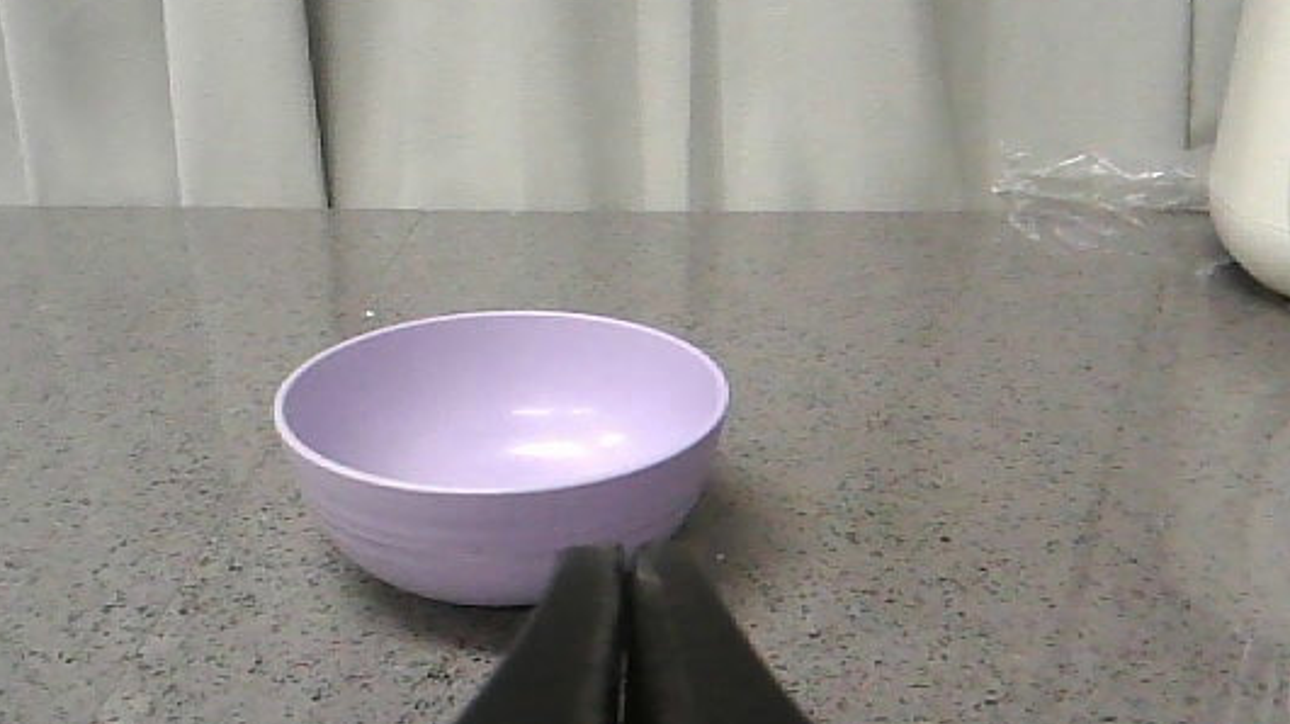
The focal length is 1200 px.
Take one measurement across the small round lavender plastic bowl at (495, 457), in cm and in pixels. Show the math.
Physical size: about 11.3 cm
Endpoints: (292, 457), (710, 457)
Apparent size = 710 - 292 = 418 px
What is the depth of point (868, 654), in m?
0.334
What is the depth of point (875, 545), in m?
0.389
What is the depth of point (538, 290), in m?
0.631
